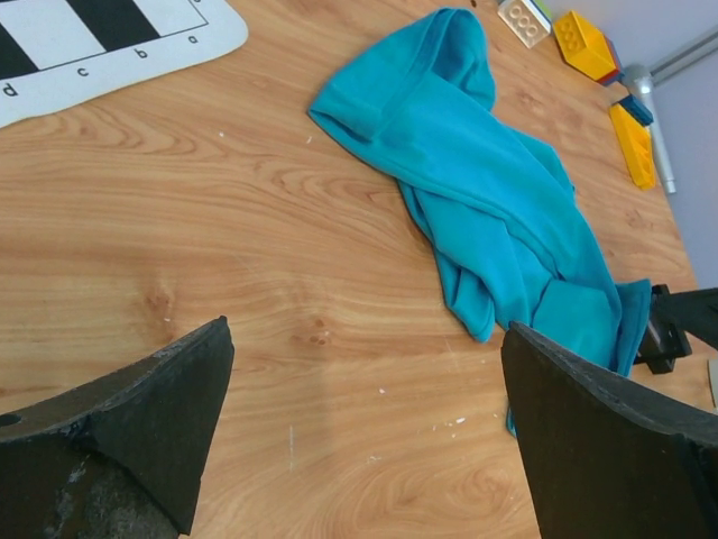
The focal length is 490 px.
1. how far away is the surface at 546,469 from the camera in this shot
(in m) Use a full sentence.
From the viewpoint of this photo, the surface at 546,469 is 0.111 metres away.
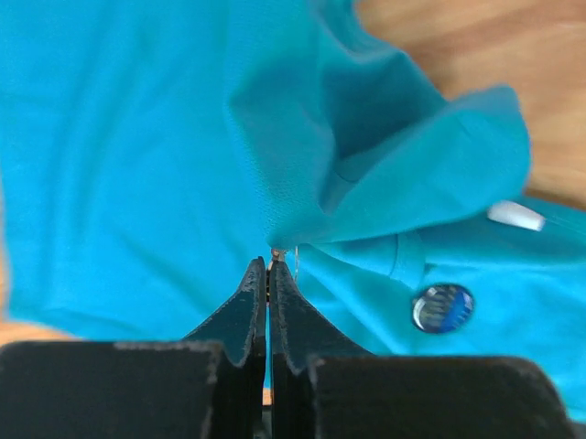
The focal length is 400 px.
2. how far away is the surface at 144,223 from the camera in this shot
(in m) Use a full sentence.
From the viewpoint of this photo, the surface at 144,223 is 0.320 metres away.
